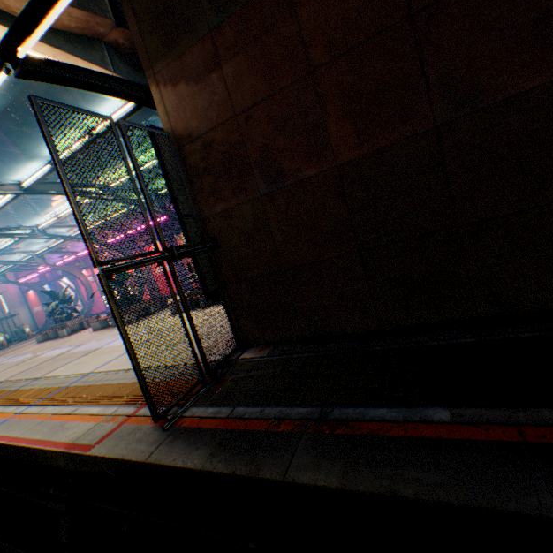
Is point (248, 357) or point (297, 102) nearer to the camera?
point (297, 102)

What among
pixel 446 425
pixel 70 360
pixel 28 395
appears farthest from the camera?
pixel 70 360

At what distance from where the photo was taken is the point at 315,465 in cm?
274

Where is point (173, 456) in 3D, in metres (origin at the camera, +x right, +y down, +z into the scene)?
(-1.27, 2.22, 3.54)

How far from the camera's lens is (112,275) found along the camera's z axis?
399 cm

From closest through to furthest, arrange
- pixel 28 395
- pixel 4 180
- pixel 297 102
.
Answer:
pixel 297 102
pixel 28 395
pixel 4 180

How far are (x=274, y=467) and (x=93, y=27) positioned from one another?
18546mm

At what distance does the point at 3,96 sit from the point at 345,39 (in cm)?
2698

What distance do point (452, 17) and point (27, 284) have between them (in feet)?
119

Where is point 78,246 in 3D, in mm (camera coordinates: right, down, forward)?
(-19080, -2902, 27259)

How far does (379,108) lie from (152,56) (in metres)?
4.66

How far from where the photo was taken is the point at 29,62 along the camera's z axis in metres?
5.20

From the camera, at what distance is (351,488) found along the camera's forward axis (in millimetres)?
2413

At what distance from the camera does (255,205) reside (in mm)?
5517

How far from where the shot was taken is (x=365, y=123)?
173 inches

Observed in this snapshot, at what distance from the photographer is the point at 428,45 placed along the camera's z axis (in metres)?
3.87

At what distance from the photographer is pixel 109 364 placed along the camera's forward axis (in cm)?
861

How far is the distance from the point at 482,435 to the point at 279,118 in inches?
202

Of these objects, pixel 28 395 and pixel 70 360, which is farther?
pixel 70 360

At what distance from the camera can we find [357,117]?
4432 mm

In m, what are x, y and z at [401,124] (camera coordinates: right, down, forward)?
(1.88, -2.29, 4.22)

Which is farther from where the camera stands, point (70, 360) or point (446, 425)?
point (70, 360)

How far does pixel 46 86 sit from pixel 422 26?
76.8 ft
